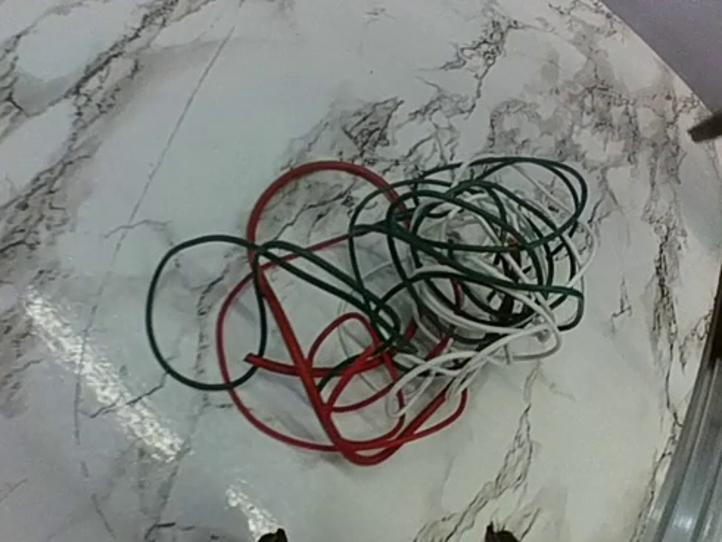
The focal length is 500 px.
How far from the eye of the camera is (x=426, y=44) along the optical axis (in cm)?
24.9

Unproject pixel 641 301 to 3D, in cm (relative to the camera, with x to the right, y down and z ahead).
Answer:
(14.3, 1.4, 22.6)

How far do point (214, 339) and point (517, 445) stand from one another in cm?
11.6

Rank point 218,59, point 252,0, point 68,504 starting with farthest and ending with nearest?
point 252,0
point 218,59
point 68,504

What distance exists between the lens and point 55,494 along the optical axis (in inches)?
4.67

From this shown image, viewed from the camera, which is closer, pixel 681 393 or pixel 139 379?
pixel 139 379

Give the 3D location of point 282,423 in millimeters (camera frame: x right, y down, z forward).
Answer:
(-25, 48, 151)

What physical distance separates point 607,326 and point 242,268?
164 millimetres

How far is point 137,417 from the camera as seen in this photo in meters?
0.137

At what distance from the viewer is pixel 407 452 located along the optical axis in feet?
0.521

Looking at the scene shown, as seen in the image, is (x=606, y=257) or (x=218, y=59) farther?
(x=606, y=257)

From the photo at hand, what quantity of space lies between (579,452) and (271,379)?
0.127 meters

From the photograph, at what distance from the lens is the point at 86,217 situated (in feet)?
0.510

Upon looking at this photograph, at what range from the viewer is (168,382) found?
0.144 metres

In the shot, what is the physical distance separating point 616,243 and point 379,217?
0.134 m

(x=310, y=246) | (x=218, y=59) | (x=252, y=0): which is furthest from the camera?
(x=252, y=0)

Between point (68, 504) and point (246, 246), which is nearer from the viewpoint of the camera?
point (68, 504)

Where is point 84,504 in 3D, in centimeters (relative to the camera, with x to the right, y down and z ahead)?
(-8.3, 6.8, 12.1)

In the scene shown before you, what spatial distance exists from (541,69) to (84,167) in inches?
10.11

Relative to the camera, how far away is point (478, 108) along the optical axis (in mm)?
240

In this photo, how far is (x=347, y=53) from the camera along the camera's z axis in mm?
226

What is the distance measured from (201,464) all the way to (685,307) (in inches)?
10.10

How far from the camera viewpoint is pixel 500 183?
223 millimetres
